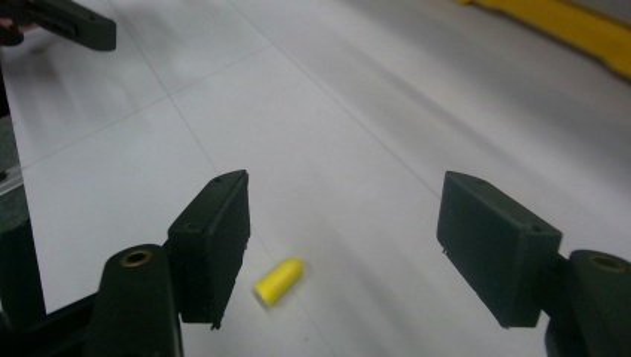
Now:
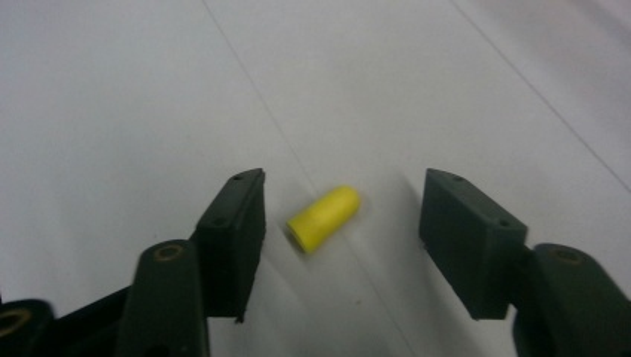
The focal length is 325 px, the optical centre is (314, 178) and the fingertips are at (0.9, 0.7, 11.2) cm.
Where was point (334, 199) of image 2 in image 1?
[285, 267]
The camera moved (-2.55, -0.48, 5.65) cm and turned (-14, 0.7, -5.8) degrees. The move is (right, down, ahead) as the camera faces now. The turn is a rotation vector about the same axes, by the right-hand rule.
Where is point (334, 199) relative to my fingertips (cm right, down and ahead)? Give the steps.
Same point in image 1: (285, 267)
Lens distortion: small
With the camera's turn undone = (285, 267) rotated by (14, -0.7, 5.8) degrees = (277, 182)
Shift in x = 277 - 334 = -57 px
Pixels from centre = 277 - 314 = -37 px
Depth = (focal length * move right - pixels from centre * move ahead) / shift = (325 * (-2.55) - (-37) * 5.65) / (-57) = (-828.75 - (-209.05)) / (-57) = -619.7 / (-57) = 10.9 cm
Right of the camera = (x - centre x) * depth / focal length = (334 - 314) * 10.9 / 325 = 0.7 cm
Down from the camera = (y - centre y) * depth / focal length = (199 - 178) * 10.9 / 325 = 0.7 cm
Offset = (right, down, depth) - fingertips = (0.7, 0.7, 10.9) - (0.9, 0.7, 11.2) = (-0.2, 0.0, -0.3) cm
Between the fingers? yes
